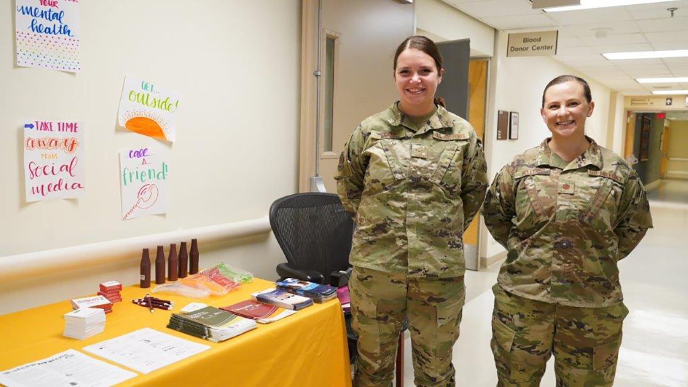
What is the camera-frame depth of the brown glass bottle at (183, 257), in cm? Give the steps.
Edges: (183, 241), (182, 277)
True span across the line of sight ≈ 16.4 cm
Apparent span = √((183 − 182)² + (277 − 241)²) = 36 px
Focal length ≈ 520 px
Depth = focal length × true span / apparent span = 520 × 16.4 / 36 = 236.9 cm
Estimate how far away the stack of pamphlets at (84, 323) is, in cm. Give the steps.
Edges: (64, 323), (105, 323)
True span across the line of sight ≈ 13.1 cm
Apparent span = 105 − 64 = 41 px
Depth = focal length × true span / apparent span = 520 × 13.1 / 41 = 166.1 cm
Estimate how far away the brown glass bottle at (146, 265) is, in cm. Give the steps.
Edges: (145, 248), (145, 288)
True span across the line of sight ≈ 17.0 cm
Apparent span = 288 − 248 = 40 px
Depth = focal length × true span / apparent span = 520 × 17.0 / 40 = 221.0 cm
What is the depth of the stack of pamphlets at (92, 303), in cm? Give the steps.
Edges: (71, 300), (112, 305)
True span across the line of sight ≈ 14.9 cm
Apparent span = √((112 − 71)² + (305 − 300)²) = 41 px
Depth = focal length × true span / apparent span = 520 × 14.9 / 41 = 189.0 cm
